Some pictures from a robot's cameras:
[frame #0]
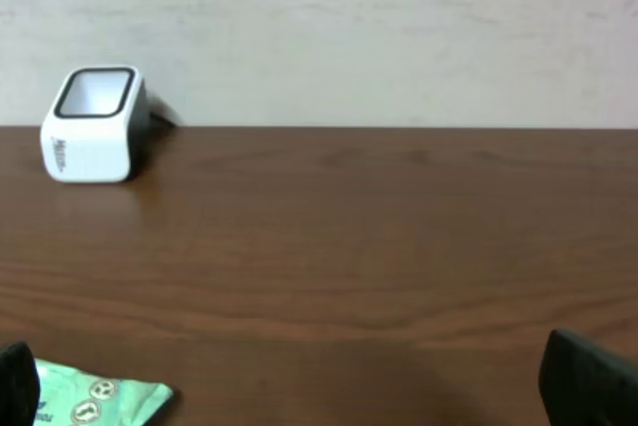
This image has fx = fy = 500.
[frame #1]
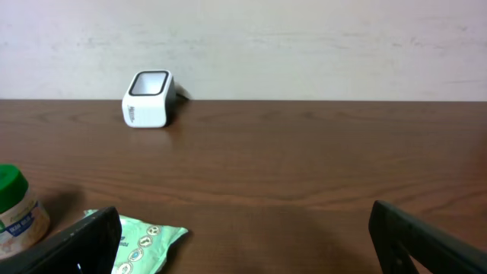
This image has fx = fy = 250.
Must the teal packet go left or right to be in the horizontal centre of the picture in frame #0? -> Right
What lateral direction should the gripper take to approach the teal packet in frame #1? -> Left
